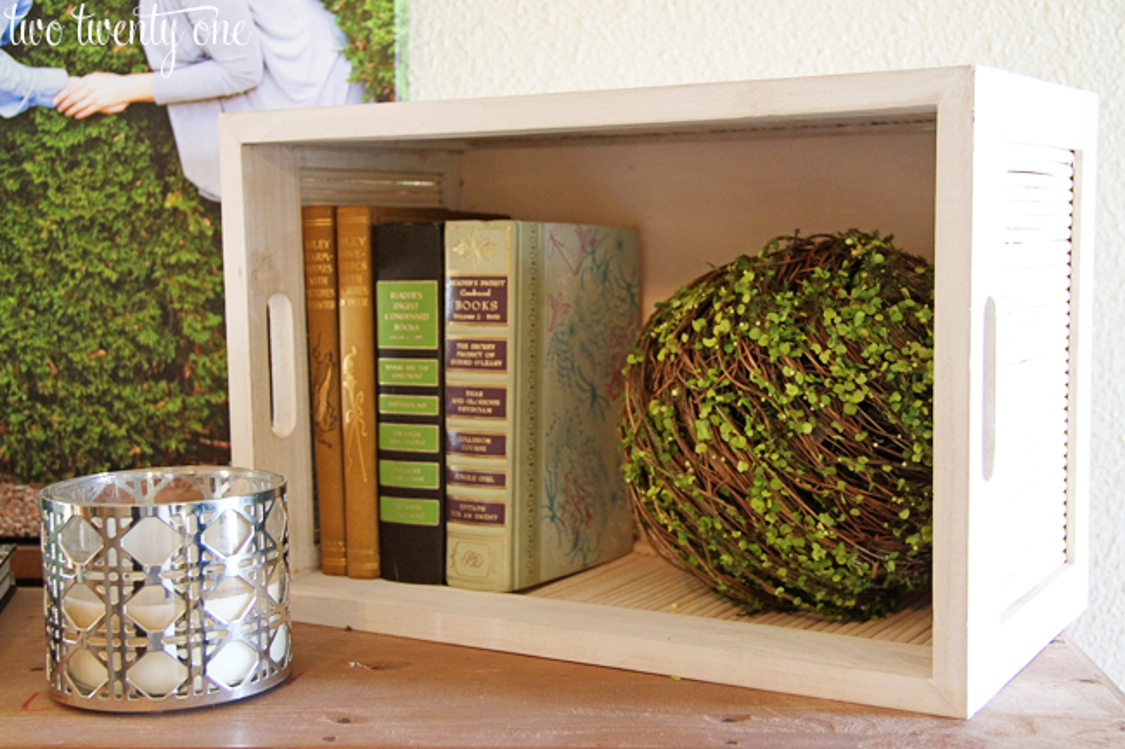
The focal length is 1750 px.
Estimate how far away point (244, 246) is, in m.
1.01
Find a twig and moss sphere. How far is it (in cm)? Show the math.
Position in the image: (790, 428)
Endpoints: (779, 608), (803, 237)
Apparent size = sqrt((803 - 779)^2 + (608 - 237)^2) = 372 px
Actual size ≈ 19.0 cm
Depth = focal length * actual size / apparent size = 1750 * 19.0 / 372 = 89.4 cm
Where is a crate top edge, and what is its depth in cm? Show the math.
Position in the image: (615, 113)
Endpoints: (225, 134), (968, 92)
Apparent size = sqrt((968 - 225)^2 + (134 - 92)^2) = 744 px
Actual size ≈ 37.6 cm
Depth = focal length * actual size / apparent size = 1750 * 37.6 / 744 = 88.4 cm
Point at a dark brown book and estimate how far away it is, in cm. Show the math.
Position in the image: (326, 383)
Endpoints: (315, 206), (333, 573)
Apparent size = sqrt((333 - 315)^2 + (573 - 206)^2) = 367 px
Actual size ≈ 21.8 cm
Depth = focal length * actual size / apparent size = 1750 * 21.8 / 367 = 104.0 cm
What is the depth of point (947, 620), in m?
0.83
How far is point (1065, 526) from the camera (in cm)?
98.2
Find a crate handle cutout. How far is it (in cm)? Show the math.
Position in the image: (989, 393)
Endpoints: (989, 480), (990, 298)
Apparent size = sqrt((990 - 989)^2 + (480 - 298)^2) = 182 px
Actual size ≈ 8.7 cm
Depth = focal length * actual size / apparent size = 1750 * 8.7 / 182 = 83.7 cm
